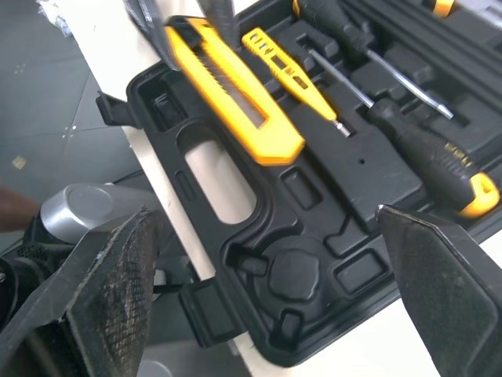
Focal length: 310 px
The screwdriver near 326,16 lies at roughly 0.226 metres from the camera.
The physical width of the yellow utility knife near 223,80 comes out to 0.029 metres.
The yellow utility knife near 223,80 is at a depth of 0.166 metres.
